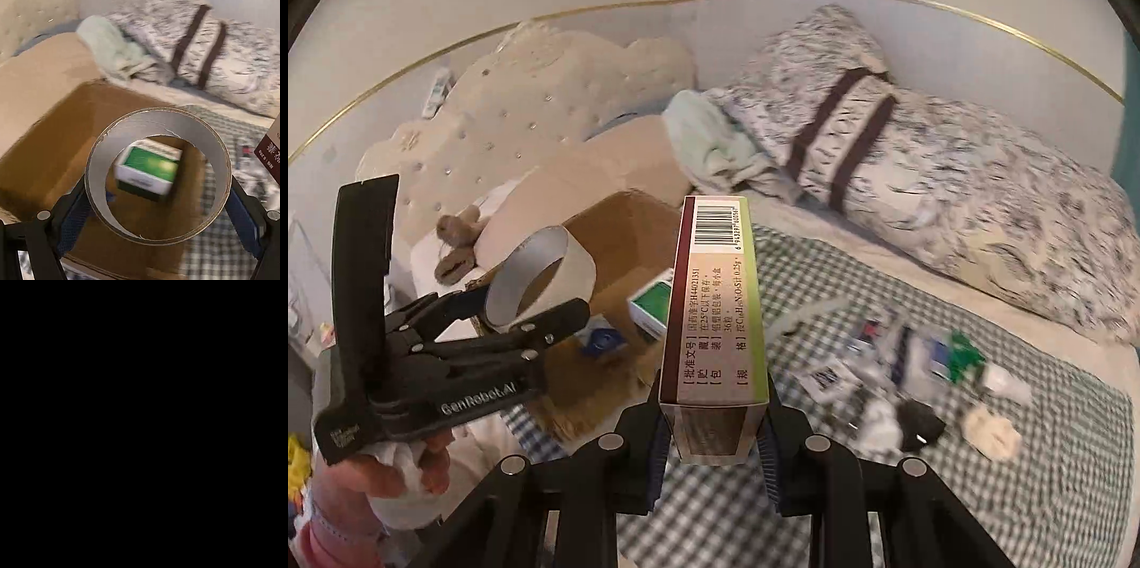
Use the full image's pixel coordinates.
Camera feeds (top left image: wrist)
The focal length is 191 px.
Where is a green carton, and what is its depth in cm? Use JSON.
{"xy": [148, 172], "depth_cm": 28.9}
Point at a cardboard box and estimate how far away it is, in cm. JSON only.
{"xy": [48, 150], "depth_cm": 26.2}
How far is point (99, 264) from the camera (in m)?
0.22
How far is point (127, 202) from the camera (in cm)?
31.5
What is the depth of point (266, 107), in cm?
56.6
